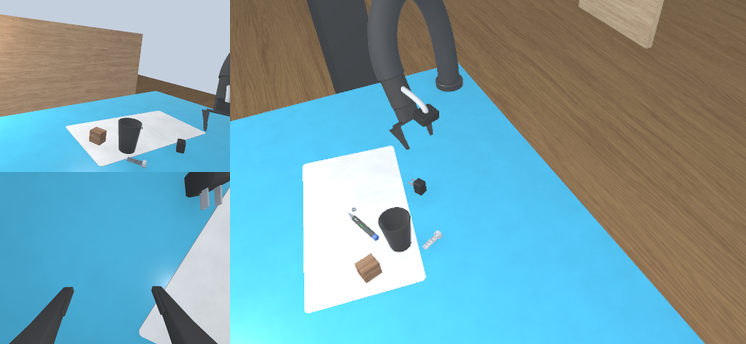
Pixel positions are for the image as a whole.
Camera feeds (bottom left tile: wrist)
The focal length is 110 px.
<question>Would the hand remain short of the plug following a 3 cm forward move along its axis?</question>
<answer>Yes</answer>
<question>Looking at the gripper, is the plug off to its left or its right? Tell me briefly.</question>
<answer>Right for the plug.</answer>
